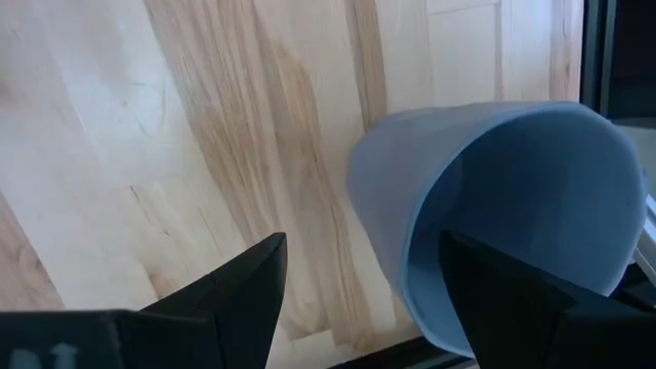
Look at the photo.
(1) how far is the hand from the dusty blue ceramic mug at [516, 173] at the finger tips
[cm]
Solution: 9.2cm.
